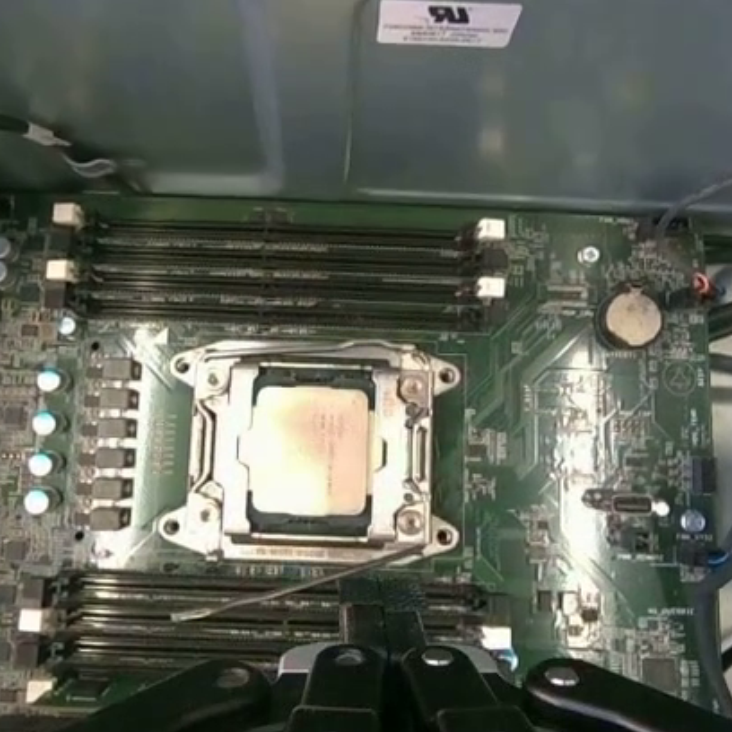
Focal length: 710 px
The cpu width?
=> About 4.5 cm, judging by the image.
